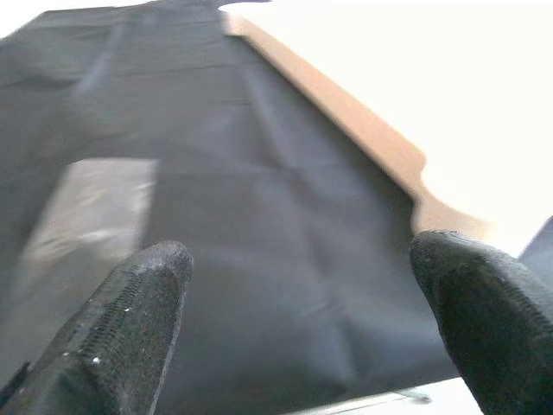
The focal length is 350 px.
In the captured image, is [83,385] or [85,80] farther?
[85,80]

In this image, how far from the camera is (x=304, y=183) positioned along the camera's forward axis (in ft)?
0.815

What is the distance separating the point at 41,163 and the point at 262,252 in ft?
0.672

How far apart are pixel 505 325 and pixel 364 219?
161mm

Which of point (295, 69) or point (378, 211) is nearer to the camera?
point (378, 211)

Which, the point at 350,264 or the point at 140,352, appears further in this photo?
the point at 350,264

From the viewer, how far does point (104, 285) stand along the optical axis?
73 millimetres

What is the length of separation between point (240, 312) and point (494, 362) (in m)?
0.130

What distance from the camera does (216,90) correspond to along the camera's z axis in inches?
14.67

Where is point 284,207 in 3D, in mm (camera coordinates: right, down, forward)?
(3, 1, 232)

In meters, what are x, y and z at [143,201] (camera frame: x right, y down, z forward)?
(-0.094, -0.004, 0.244)

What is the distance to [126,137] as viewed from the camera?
30.8cm

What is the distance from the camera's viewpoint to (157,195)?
0.808ft

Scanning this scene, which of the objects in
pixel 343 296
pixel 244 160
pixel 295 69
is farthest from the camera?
pixel 295 69

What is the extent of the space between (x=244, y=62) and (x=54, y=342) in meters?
0.417

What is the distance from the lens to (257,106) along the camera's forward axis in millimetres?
337

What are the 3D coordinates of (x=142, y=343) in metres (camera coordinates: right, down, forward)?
(-0.027, 0.027, 0.068)

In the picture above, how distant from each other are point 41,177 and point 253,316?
205 millimetres

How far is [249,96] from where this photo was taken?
0.356 metres

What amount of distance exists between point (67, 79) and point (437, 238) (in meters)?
0.466

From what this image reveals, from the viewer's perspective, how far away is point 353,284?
0.191 metres

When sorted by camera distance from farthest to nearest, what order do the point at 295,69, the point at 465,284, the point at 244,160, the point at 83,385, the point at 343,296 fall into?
the point at 295,69 > the point at 244,160 > the point at 343,296 > the point at 465,284 > the point at 83,385

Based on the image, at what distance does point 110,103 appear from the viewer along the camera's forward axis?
0.363m
